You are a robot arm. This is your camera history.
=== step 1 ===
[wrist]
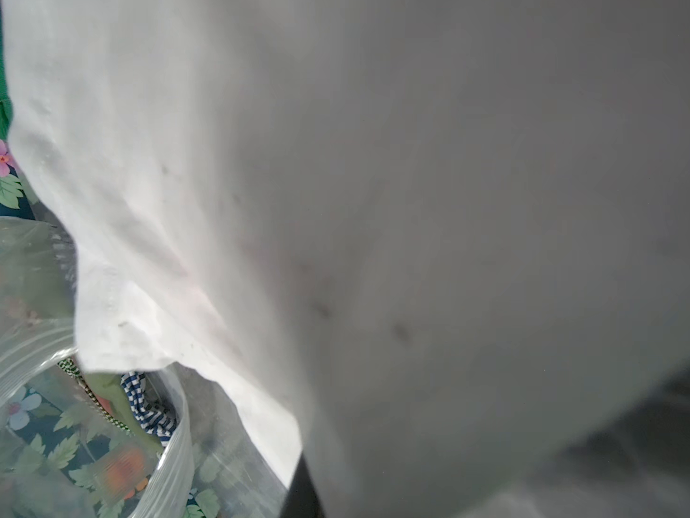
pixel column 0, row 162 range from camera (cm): 43
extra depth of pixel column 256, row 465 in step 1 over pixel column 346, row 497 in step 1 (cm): 13
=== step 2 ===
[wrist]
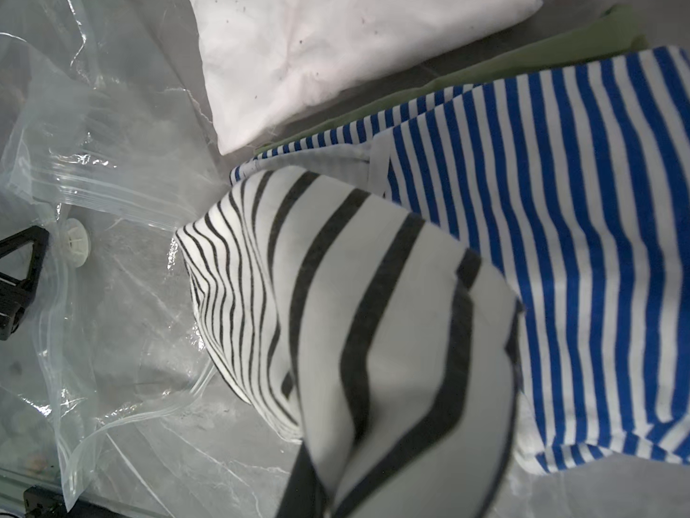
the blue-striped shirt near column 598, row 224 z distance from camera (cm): 14
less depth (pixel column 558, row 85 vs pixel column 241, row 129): pixel column 558, row 85
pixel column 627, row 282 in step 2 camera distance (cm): 13
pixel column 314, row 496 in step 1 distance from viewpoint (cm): 7
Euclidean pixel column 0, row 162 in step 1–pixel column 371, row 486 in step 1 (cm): 66
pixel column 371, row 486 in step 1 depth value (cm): 7
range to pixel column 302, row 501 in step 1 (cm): 7
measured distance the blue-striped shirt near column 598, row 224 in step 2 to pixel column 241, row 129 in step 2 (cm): 24
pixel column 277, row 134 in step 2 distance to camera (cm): 26
